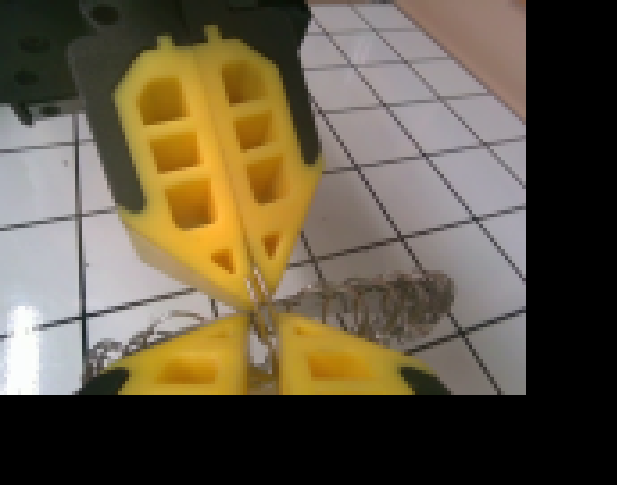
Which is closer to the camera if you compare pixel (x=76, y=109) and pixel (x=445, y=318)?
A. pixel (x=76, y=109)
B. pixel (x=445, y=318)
A.
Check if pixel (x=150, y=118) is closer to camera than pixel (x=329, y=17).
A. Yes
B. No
A.
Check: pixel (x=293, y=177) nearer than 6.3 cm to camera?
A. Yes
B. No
B.
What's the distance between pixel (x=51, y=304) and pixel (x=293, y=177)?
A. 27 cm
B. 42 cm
A.
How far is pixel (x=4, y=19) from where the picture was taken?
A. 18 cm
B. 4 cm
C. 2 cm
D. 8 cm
D.
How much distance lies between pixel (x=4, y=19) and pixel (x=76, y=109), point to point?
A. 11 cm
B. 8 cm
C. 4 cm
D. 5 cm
C.
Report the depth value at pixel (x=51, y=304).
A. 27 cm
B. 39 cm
A.
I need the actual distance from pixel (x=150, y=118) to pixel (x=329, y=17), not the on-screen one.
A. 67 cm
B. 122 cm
A.
